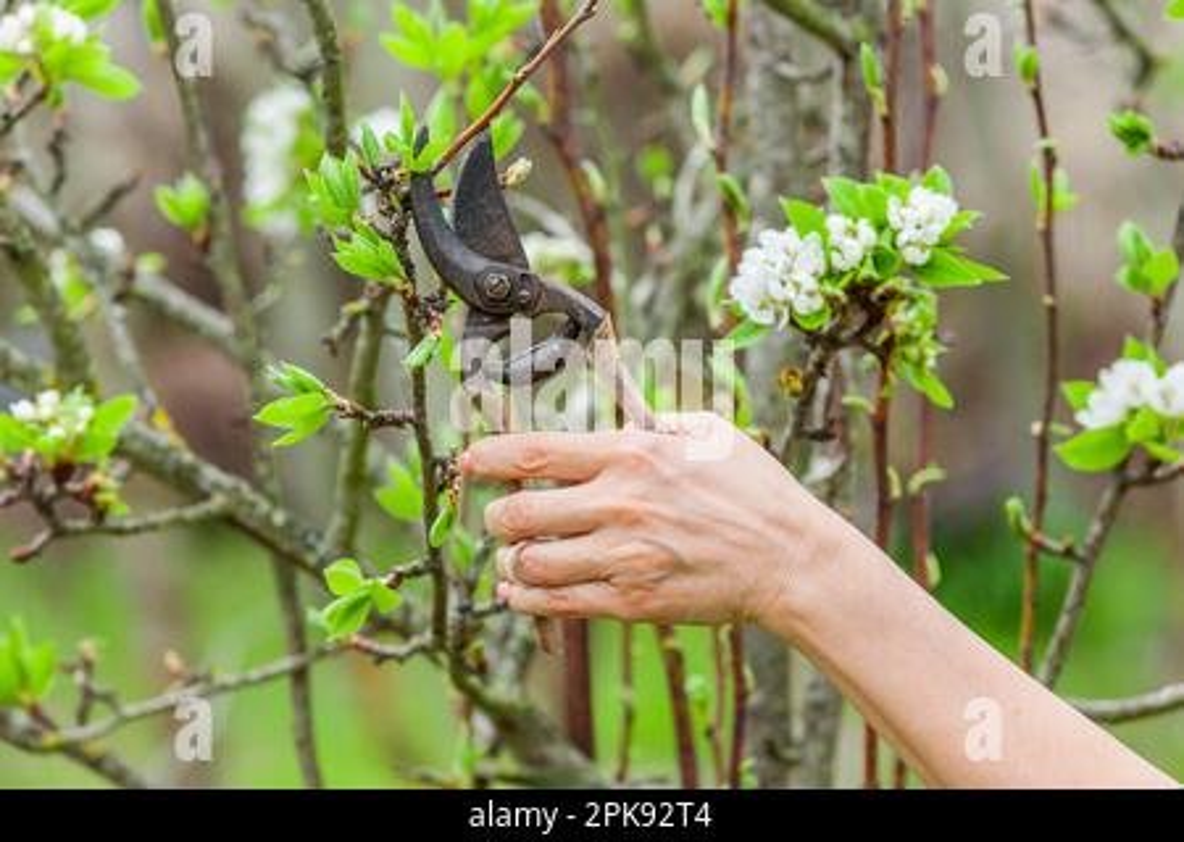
how wide would u say the blossom cluster seen at <864, 269> is
Answer in centimetres. My estimate is 8.3 centimeters.
Q: distance between the pruning shears seen at <495, 274> and the blossom cluster seen at <864, 269>? Answer in centimetres. I get 12.3 centimeters.
